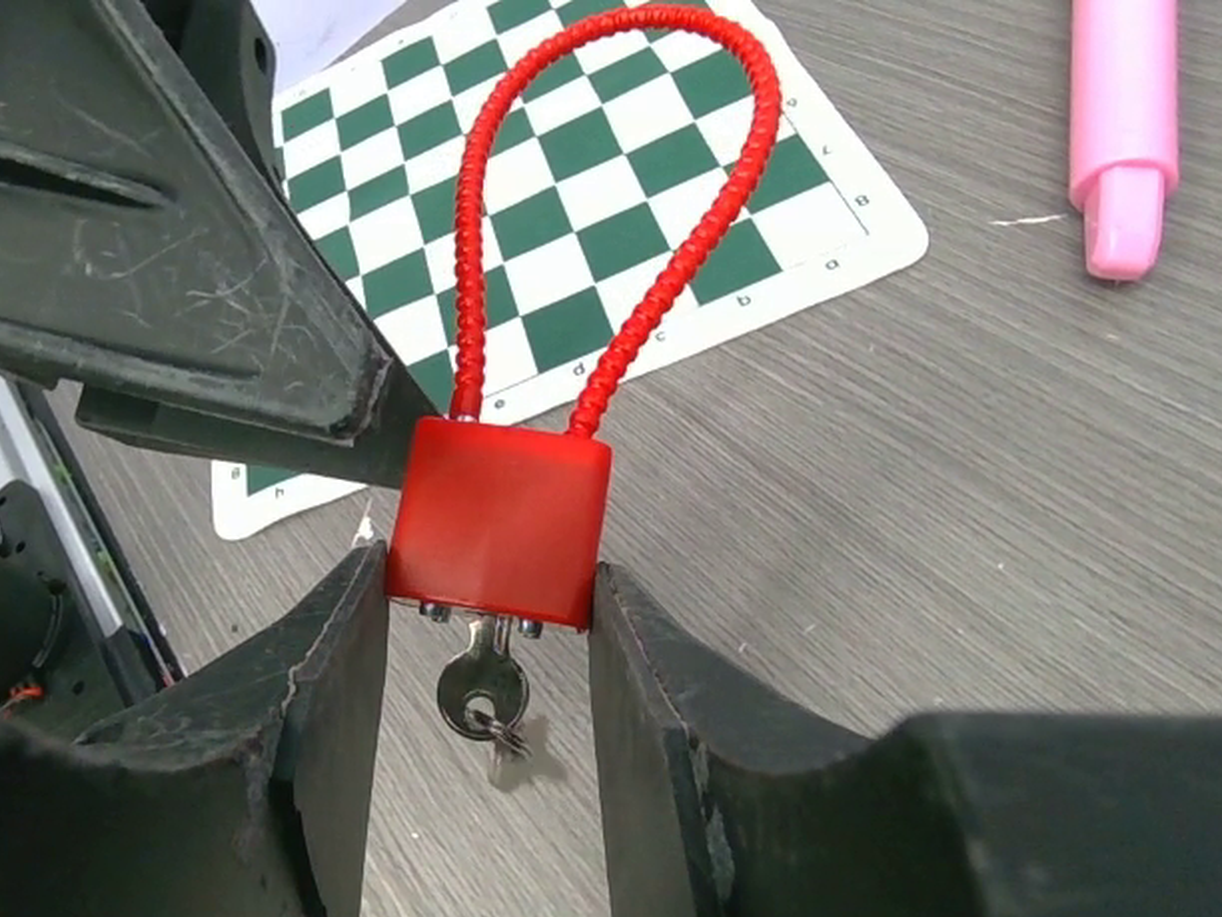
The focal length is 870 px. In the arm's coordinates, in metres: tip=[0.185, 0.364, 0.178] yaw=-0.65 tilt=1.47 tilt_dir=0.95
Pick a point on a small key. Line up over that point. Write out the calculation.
Small key: pixel (482, 674)
Where the gripper would land: (490, 579)
Error right in the picture ~ -0.004 m
Error up in the picture ~ -0.015 m
Picture right, in the arm's axes = (cos(yaw), sin(yaw)) = (cos(-0.65), sin(-0.65)) = (0.796, -0.605)
Picture up, in the arm's axes = (-sin(yaw), cos(yaw)) = (0.605, 0.796)
Move = error right * picture right + error up * picture up = -0.004 * (0.796, -0.605) + (-0.015) * (0.605, 0.796) = (-0.012, -0.010) m
Goal = tip + move = (0.185, 0.364) + (-0.012, -0.010) = (0.173, 0.354) m
Length of the move = sqrt((-0.012)**2 + (-0.010)**2) = 0.016 m
Lined up before the move (within 0.02 m)? 0.016 < 0.02, so yes
